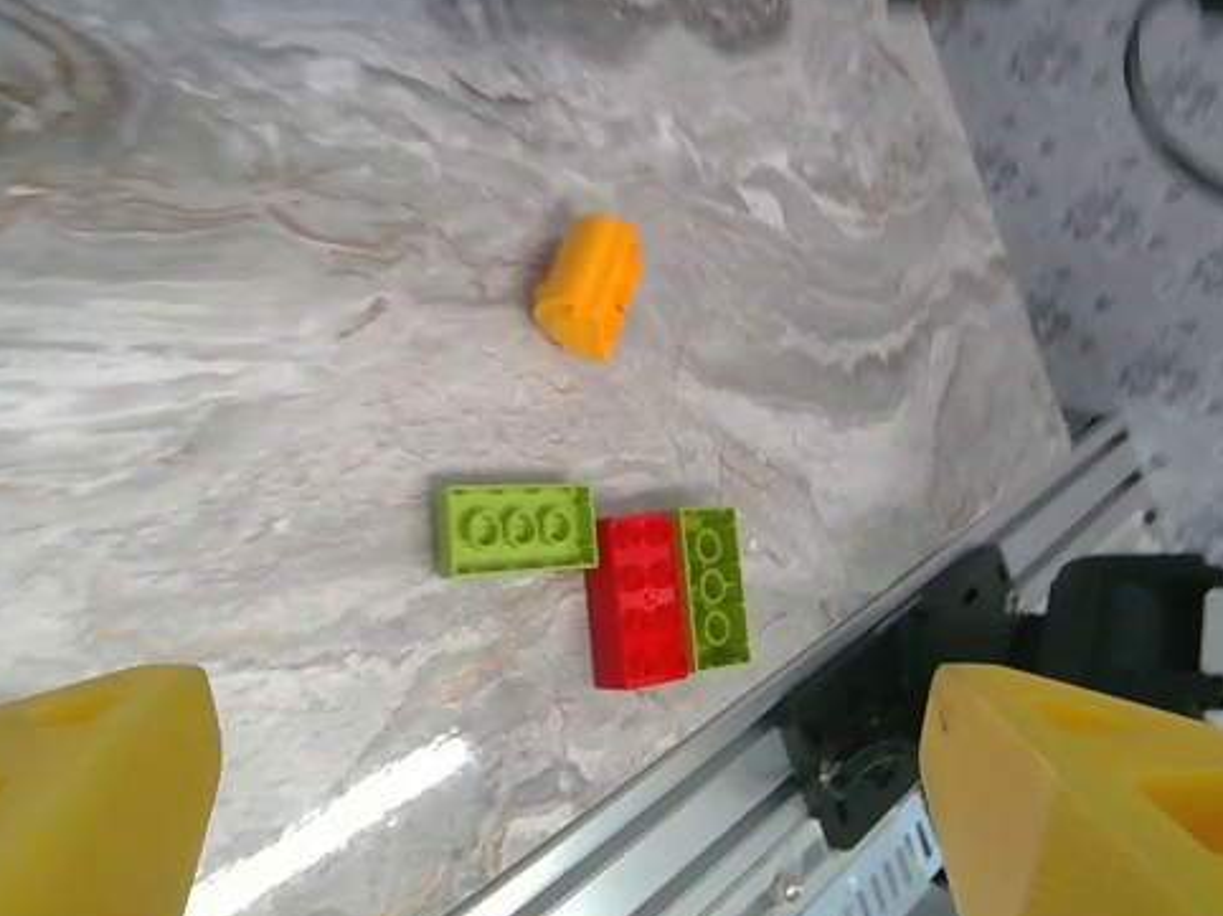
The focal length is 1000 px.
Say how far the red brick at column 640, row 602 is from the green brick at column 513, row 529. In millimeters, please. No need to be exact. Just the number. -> 58
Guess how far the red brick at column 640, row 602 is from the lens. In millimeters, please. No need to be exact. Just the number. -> 376
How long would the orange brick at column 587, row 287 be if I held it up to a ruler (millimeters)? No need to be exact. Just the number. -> 56
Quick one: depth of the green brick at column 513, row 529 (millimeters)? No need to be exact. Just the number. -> 363
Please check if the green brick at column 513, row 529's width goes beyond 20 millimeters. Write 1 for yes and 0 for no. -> 1
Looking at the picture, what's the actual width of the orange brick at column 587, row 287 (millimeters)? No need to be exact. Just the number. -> 38
